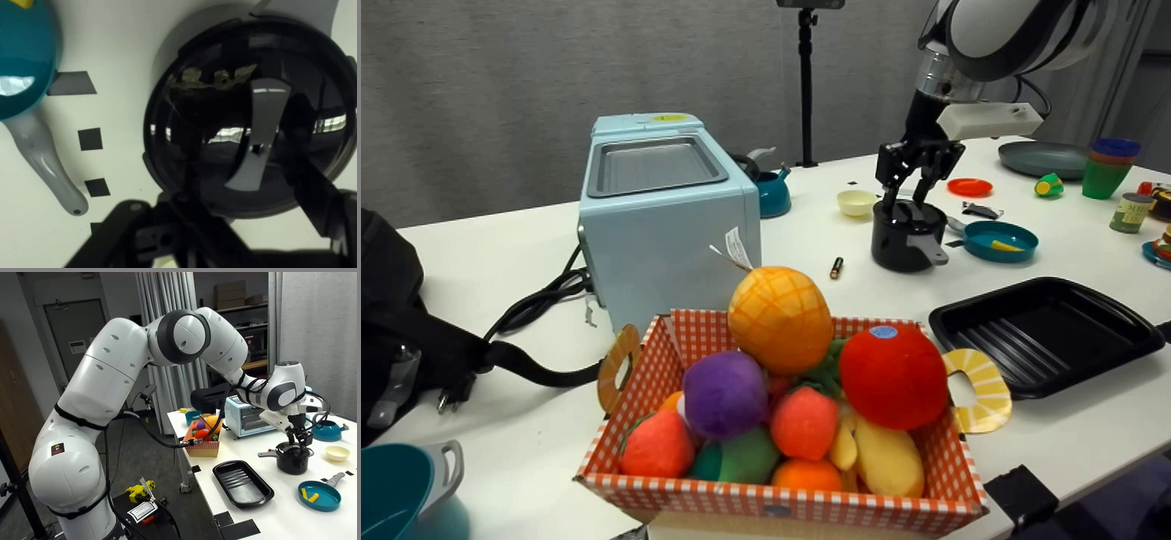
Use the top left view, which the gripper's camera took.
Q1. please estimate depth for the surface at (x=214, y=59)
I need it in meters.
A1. 0.140m.

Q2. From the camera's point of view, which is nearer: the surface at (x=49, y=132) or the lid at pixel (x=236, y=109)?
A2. The lid at pixel (x=236, y=109).

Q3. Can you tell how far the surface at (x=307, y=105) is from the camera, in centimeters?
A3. 15.0cm.

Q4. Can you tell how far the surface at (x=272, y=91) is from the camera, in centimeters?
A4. 14.0cm.

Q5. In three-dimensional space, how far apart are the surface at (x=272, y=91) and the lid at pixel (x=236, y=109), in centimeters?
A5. 1.8cm.

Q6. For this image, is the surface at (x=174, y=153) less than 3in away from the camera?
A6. No.

